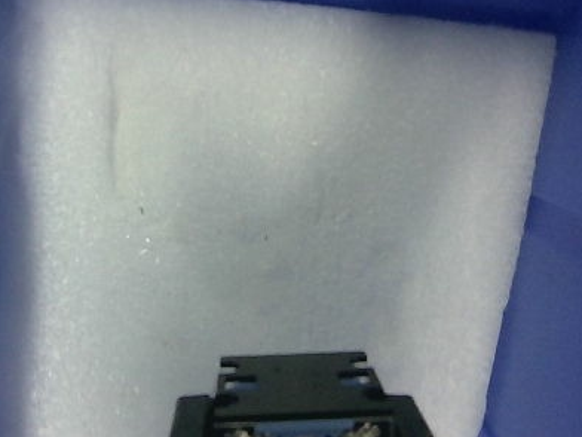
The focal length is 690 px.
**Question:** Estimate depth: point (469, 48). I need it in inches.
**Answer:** About 8 in.

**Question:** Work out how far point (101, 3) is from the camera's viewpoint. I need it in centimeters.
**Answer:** Point (101, 3) sits about 20 cm away.

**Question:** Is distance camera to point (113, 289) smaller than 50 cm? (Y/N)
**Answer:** Y

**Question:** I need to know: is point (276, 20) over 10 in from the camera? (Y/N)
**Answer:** N

